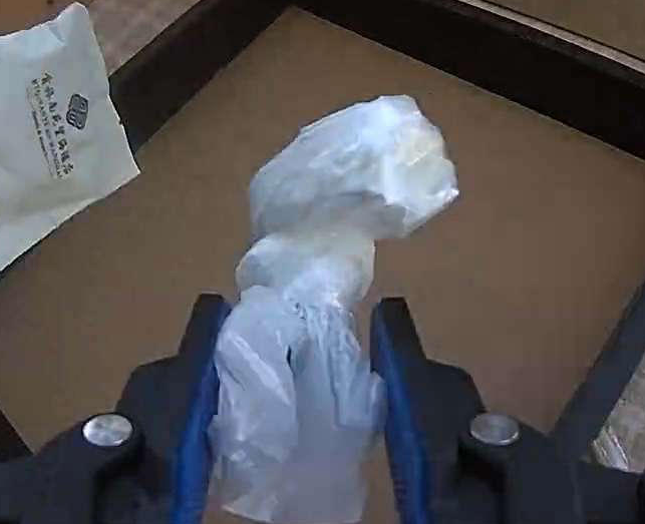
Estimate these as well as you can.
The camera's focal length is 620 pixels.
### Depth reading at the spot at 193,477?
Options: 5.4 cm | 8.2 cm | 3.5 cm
8.2 cm

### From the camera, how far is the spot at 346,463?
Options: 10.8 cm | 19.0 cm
10.8 cm

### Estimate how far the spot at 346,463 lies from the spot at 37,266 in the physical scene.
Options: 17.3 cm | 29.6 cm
29.6 cm

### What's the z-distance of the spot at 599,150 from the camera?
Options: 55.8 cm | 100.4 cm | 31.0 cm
31.0 cm

